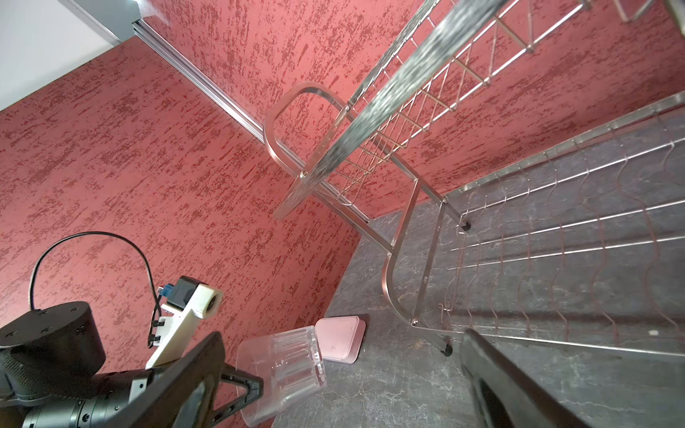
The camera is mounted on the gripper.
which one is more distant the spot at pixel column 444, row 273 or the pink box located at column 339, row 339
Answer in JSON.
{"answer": "pink box located at column 339, row 339"}
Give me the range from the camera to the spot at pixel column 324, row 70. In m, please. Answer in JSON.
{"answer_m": 0.546}
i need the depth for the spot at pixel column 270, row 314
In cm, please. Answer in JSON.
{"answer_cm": 74.5}
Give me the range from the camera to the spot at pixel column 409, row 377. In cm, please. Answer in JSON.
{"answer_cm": 39.6}
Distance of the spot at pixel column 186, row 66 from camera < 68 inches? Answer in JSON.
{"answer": true}
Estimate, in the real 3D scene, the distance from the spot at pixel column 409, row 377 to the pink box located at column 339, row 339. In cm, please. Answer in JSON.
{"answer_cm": 20.2}
